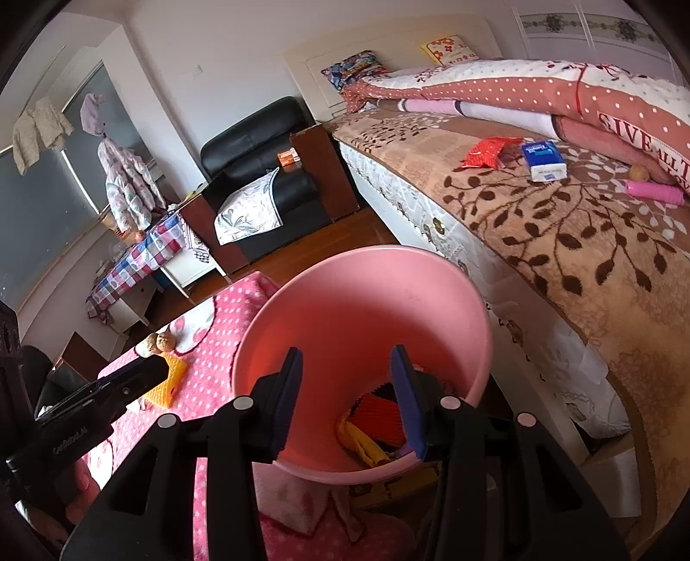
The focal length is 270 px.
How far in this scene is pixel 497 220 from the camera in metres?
0.281

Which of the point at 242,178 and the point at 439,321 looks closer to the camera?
the point at 439,321

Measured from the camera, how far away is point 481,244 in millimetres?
334

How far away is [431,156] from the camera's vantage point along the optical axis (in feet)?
1.494

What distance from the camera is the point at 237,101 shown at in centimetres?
148.0

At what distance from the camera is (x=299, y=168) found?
1.360 meters

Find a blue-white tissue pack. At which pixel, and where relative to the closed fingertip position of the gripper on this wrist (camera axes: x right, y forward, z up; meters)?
(543, 160), offset (0.253, 0.115, 0.196)

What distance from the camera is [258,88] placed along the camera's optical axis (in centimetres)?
145.9

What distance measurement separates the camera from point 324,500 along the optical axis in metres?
0.202

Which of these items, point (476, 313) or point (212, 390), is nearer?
point (476, 313)

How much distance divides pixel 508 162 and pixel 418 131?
357 millimetres

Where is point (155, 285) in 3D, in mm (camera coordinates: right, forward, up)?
(-1680, 1913, -9)

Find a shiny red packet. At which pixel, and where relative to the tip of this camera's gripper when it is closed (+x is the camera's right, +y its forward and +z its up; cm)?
(489, 152), offset (20.8, 18.2, 22.9)

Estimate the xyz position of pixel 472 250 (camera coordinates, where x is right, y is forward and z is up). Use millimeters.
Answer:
(197, 382, 53)

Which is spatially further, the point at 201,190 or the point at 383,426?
the point at 201,190

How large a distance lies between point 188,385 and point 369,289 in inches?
10.54

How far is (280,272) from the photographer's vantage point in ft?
4.468

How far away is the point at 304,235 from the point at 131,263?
1.195m

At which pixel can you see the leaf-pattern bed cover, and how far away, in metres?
(560, 224), 0.209 metres

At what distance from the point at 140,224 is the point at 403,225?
1721 mm
